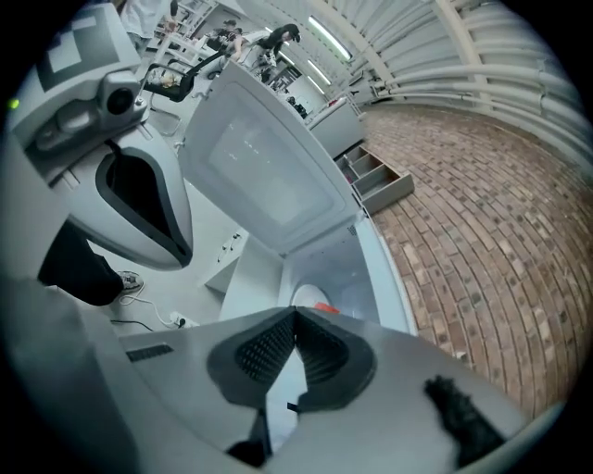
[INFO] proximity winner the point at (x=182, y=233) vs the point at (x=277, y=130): the point at (x=182, y=233)
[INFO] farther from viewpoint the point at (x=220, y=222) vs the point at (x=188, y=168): the point at (x=220, y=222)
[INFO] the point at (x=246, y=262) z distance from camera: 30 cm
